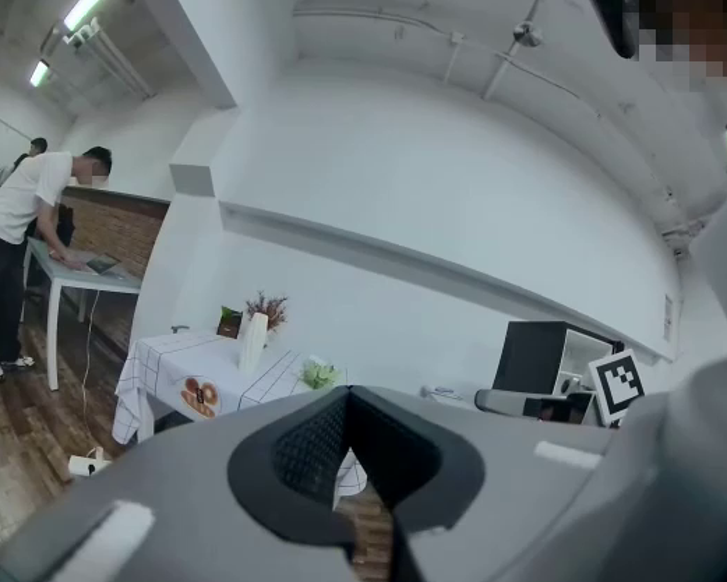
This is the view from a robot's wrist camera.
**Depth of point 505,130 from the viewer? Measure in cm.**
126.2 cm

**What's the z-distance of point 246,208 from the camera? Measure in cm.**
117.0 cm

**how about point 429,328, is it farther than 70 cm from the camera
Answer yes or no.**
yes

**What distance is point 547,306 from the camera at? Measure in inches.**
50.0 in

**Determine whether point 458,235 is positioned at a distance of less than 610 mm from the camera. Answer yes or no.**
no

